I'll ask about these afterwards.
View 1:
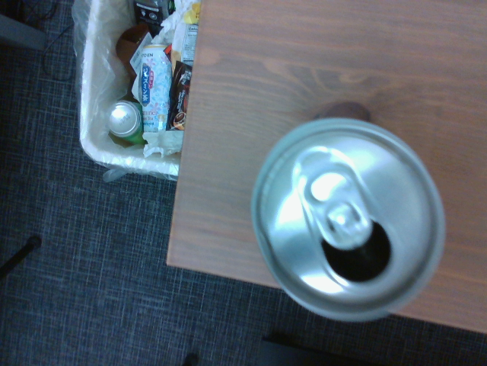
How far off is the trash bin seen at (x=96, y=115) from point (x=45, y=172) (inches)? Around 20.0 inches.
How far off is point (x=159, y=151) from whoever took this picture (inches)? Around 26.8 inches.
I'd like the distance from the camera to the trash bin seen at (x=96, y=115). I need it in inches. Around 27.3 inches.
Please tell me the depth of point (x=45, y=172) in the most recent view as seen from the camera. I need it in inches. Around 44.2 inches.
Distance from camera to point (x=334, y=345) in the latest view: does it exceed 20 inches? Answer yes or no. Yes.
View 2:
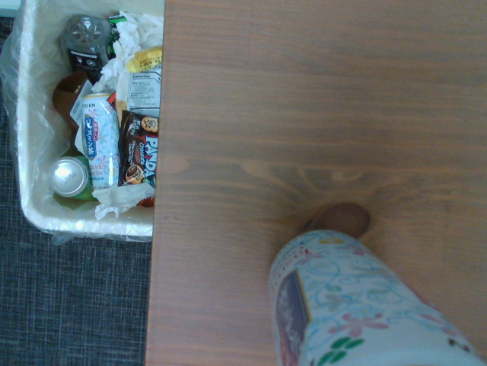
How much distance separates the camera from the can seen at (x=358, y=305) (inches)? Around 5.5 inches.
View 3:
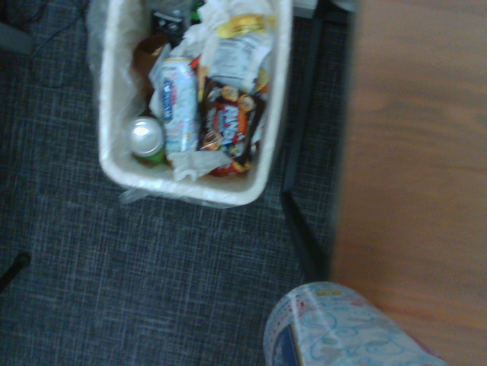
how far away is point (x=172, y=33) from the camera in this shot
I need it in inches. Around 26.5 inches.
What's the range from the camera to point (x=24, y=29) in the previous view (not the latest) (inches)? Around 23.2 inches.
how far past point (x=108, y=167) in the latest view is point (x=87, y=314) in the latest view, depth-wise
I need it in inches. Around 16.9 inches.
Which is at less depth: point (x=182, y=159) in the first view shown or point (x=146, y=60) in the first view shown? Point (x=182, y=159) in the first view shown.
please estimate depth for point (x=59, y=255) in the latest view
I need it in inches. Around 40.6 inches.
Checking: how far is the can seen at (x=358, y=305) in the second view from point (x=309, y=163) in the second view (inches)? Around 4.1 inches.
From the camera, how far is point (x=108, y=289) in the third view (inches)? Around 40.4 inches.
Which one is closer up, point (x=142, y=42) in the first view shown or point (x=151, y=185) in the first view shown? Point (x=142, y=42) in the first view shown.
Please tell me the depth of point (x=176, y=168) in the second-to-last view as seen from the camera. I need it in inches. Around 9.2 inches.
